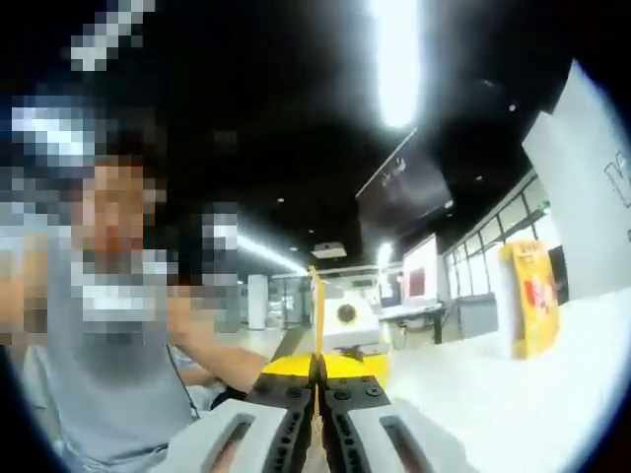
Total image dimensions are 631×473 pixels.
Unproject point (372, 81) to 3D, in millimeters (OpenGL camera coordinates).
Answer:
(478, 1579, -1345)

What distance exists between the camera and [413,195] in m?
0.695

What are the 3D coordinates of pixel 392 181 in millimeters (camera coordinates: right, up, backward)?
(313, 311, -809)

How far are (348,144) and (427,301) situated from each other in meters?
2.010

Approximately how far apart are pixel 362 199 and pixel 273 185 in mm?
1933

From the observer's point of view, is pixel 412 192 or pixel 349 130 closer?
pixel 412 192

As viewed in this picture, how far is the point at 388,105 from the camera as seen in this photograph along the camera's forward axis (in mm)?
1572

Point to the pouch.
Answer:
[315, 300]

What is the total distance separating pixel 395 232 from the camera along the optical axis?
80.8cm

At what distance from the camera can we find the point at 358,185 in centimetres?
272.8

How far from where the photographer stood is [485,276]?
3451 mm

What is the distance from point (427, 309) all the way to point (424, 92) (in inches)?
81.29

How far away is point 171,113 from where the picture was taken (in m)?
1.302

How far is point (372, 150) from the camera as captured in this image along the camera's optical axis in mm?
2148

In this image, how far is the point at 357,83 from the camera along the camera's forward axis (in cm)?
137.8

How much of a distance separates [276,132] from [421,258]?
1.937m

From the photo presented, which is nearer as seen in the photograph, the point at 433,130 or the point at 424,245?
the point at 424,245

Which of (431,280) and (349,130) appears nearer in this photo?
(431,280)

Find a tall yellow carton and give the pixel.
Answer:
[532,296]
